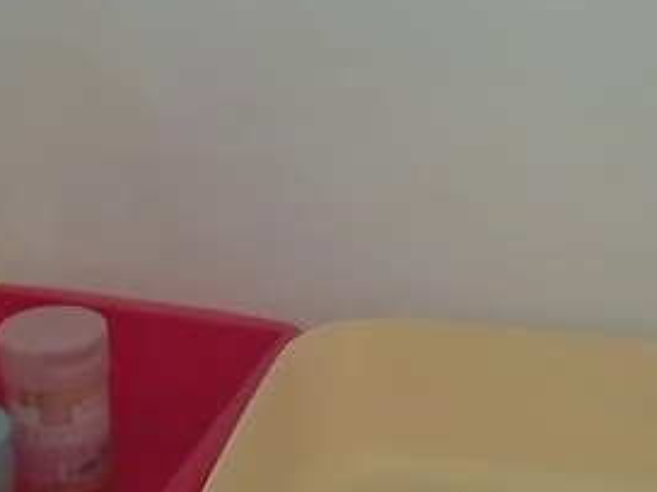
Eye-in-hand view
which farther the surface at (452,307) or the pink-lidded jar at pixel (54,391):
surface at (452,307)
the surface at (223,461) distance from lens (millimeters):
321
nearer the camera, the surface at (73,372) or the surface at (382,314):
surface at (73,372)
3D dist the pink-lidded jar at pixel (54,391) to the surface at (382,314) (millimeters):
181
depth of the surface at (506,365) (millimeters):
438
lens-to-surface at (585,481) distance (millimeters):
438
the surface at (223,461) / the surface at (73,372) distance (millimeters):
103
